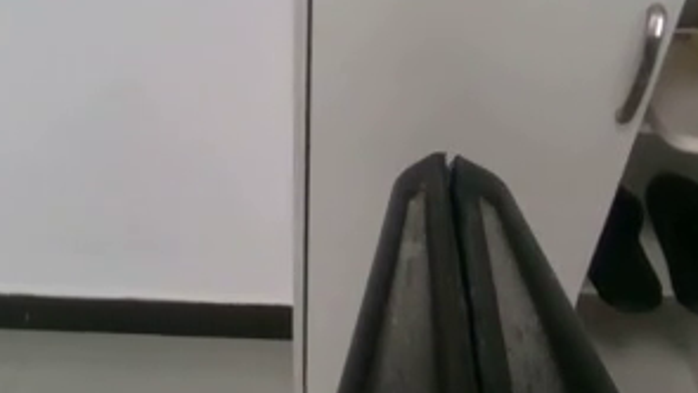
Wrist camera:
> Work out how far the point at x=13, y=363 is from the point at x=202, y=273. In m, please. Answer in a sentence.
It comes to 0.286 metres.
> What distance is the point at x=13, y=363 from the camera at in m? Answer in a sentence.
That's 1.055 metres.
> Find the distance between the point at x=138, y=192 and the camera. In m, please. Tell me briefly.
Roughly 0.943 metres from the viewpoint.
